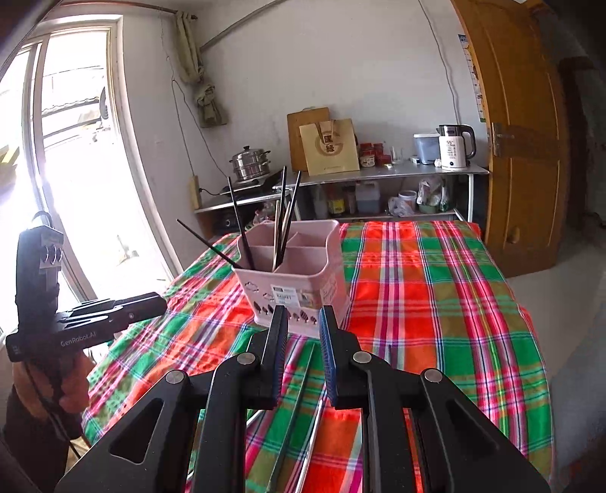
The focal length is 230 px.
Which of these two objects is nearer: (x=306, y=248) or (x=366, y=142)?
(x=306, y=248)

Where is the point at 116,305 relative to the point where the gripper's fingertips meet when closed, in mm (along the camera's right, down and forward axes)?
(-170, 10, 32)

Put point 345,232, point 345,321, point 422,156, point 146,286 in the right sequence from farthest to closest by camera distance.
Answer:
point 146,286 → point 422,156 → point 345,232 → point 345,321

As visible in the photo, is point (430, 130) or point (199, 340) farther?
point (430, 130)

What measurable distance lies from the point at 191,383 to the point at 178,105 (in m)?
1.811

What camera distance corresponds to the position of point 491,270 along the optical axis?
328 mm

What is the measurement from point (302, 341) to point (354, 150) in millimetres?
1202

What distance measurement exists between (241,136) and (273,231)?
1583mm

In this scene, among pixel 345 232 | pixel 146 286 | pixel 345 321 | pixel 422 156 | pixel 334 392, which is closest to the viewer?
pixel 334 392

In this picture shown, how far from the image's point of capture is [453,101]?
103.6cm

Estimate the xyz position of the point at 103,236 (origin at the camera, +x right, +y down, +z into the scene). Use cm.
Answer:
(-278.1, -25.4, 241.9)

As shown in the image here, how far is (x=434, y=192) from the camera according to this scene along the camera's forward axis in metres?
1.280

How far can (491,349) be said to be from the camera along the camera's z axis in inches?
8.08

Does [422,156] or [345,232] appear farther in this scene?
[422,156]

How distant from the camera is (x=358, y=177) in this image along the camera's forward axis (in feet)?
3.601

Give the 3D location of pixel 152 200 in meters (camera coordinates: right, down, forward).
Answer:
(-0.917, -0.335, 1.211)

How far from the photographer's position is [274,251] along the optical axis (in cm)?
32.6

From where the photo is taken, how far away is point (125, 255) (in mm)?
3260

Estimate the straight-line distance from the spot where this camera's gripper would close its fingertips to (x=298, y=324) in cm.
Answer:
21.4

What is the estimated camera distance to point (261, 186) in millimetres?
1307

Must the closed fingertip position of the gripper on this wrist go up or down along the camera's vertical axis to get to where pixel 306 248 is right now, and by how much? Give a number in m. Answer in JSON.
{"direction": "up", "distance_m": 0.045}

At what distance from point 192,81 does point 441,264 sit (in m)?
1.927

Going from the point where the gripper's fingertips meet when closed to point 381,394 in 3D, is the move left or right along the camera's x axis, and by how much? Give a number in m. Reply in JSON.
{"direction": "right", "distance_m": 0.024}

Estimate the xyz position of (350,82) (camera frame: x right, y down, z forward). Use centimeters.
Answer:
(32.9, -114.2, 121.9)

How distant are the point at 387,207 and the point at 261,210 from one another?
843mm

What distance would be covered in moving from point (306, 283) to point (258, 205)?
1.309 m

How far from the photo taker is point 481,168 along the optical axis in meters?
0.895
